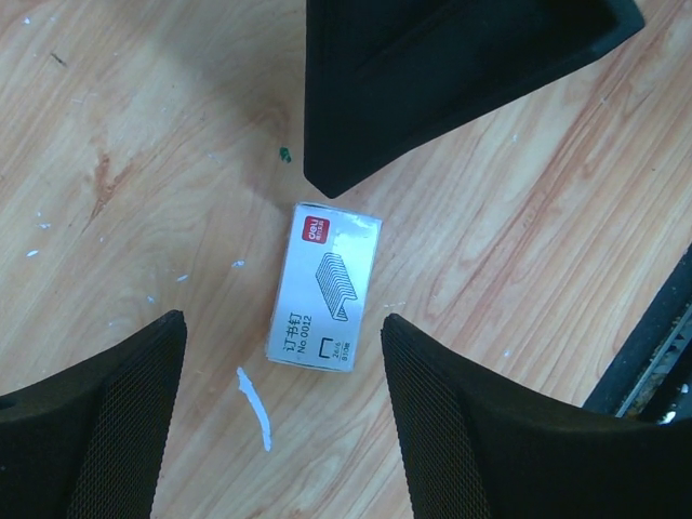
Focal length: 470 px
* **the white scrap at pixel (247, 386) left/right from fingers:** Left 1.4 centimetres
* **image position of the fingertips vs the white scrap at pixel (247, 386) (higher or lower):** Higher
